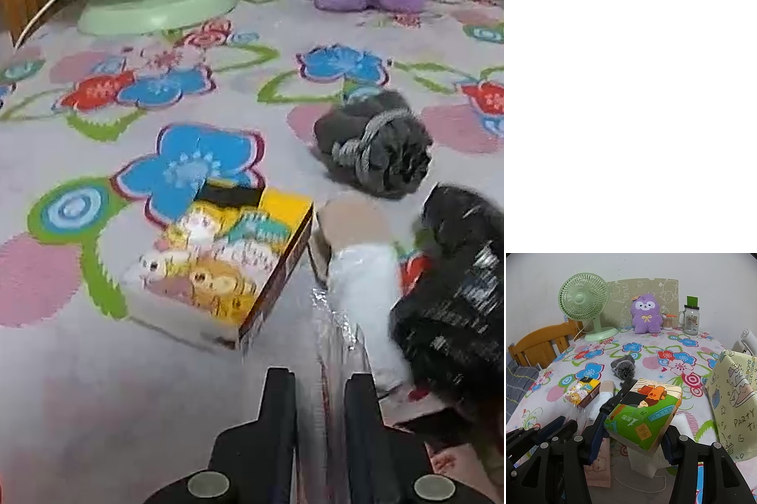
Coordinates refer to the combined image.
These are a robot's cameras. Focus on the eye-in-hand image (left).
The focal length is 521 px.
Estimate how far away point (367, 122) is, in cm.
25.0
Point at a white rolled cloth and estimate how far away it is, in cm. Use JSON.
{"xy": [364, 287], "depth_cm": 18.4}
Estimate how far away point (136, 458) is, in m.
0.157
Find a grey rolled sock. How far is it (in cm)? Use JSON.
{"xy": [376, 143], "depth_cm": 24.2}
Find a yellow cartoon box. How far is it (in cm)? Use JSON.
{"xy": [224, 262], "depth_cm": 19.0}
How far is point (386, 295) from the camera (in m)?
0.183
